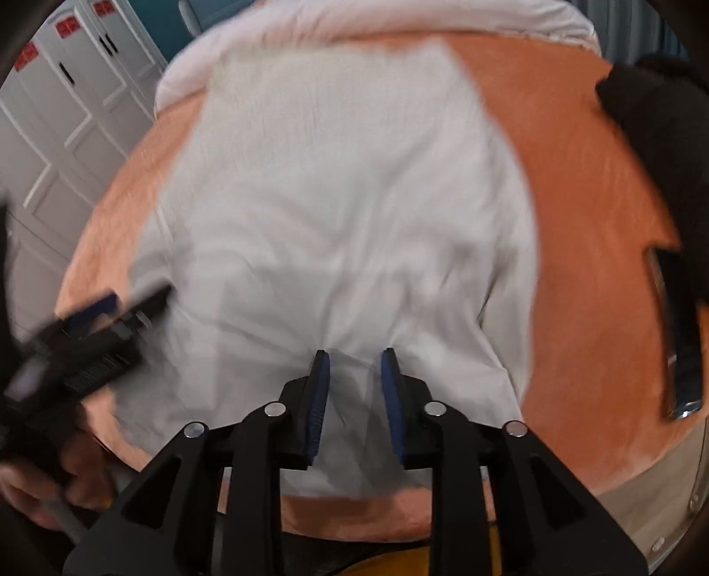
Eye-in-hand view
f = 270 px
The camera's distance to pixel x=279, y=385 comes out to 141 mm.
Pixel x=494, y=89 is at a depth of 280 mm.
Of pixel x=490, y=72 and pixel x=536, y=221, the more remote from the camera is pixel x=490, y=72.
The distance between the lens and pixel x=484, y=453 is 63 mm.
